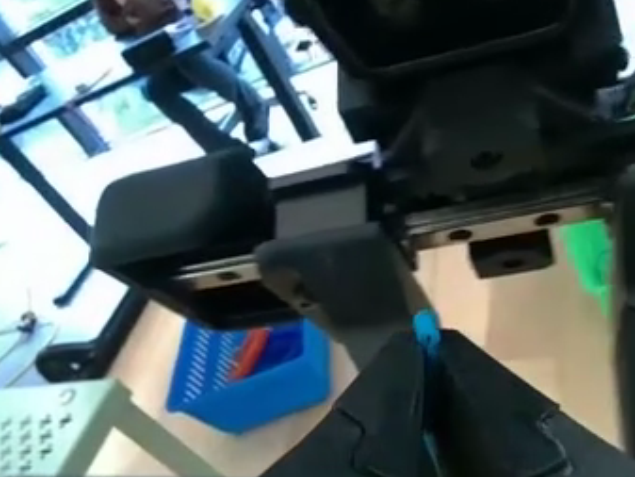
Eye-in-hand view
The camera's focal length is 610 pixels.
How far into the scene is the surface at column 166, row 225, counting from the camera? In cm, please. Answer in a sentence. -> The range from the camera to the surface at column 166, row 225 is 13.9 centimetres.
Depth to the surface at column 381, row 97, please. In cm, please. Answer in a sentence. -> Relative to the camera, the surface at column 381, row 97 sits at a depth of 12.8 centimetres.
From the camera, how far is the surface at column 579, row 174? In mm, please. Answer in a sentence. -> In camera coordinates, the surface at column 579, row 174 has a depth of 133 millimetres.
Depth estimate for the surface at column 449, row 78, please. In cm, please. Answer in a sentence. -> The estimated depth of the surface at column 449, row 78 from the camera is 12.7 centimetres.
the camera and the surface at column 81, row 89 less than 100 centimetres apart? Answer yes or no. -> no
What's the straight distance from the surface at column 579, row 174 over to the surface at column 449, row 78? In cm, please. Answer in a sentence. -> A straight line from the surface at column 579, row 174 to the surface at column 449, row 78 would be 3.7 centimetres long.
